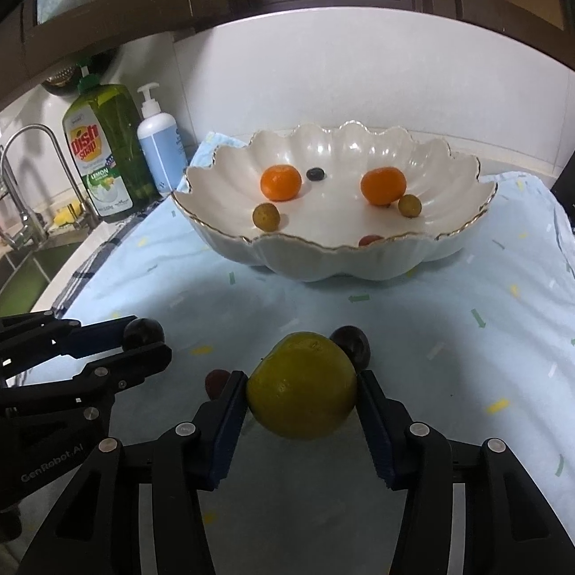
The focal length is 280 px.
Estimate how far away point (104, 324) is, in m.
0.135
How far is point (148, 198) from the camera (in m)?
0.354
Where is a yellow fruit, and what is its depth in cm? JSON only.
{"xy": [301, 390], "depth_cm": 9.6}
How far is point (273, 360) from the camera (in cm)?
10.6
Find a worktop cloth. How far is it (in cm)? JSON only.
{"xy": [497, 338], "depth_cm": 15.3}
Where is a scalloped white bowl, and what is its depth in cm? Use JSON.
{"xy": [323, 223], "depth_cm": 25.0}
